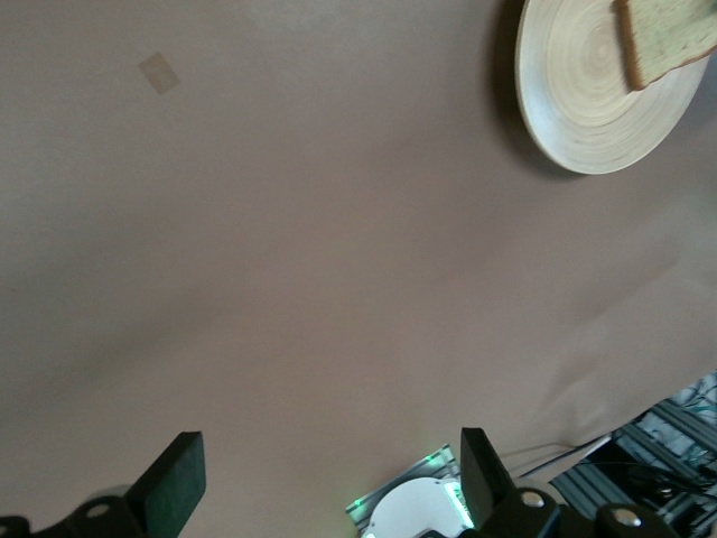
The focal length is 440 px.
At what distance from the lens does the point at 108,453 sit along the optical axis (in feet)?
1.676

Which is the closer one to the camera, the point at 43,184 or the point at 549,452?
the point at 43,184

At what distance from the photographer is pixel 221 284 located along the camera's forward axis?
1.592ft

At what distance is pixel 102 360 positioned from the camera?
470 mm

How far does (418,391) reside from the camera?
0.645 metres

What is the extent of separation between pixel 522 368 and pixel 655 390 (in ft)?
1.229

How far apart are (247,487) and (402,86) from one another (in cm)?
55.6

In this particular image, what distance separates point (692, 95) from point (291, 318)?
656 mm

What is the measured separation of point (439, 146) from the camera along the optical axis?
0.518 metres

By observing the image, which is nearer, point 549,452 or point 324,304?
point 324,304

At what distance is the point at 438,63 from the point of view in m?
0.483

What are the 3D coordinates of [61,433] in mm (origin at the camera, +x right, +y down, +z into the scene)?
(-338, 179, 483)

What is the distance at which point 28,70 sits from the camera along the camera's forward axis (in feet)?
1.200

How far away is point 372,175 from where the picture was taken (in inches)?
19.78

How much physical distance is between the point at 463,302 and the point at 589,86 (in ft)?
1.045

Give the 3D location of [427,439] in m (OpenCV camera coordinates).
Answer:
(0.104, 0.264, 0.688)

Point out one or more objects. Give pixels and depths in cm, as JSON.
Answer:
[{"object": "plate", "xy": [583, 102], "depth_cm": 54.4}]

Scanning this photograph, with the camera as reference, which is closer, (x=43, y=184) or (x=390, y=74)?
(x=43, y=184)
